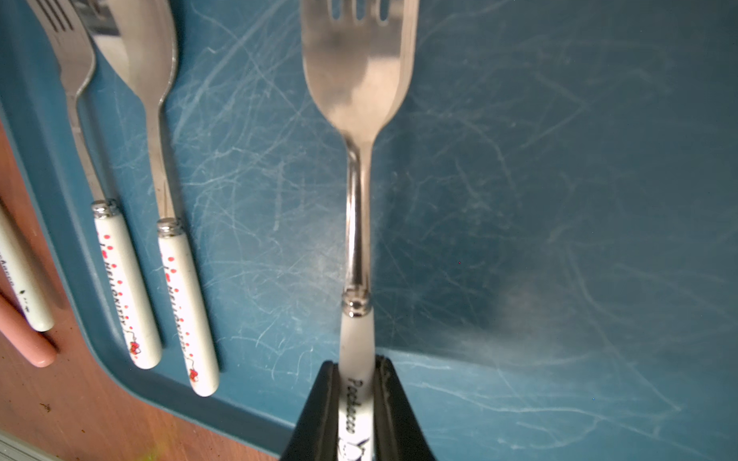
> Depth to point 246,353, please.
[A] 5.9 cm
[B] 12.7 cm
B
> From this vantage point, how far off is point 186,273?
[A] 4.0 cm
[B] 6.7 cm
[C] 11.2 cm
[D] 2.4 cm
C
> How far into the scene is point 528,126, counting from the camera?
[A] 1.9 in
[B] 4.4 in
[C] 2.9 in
C
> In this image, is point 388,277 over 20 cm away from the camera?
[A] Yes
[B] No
B
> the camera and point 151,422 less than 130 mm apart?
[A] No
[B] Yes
A
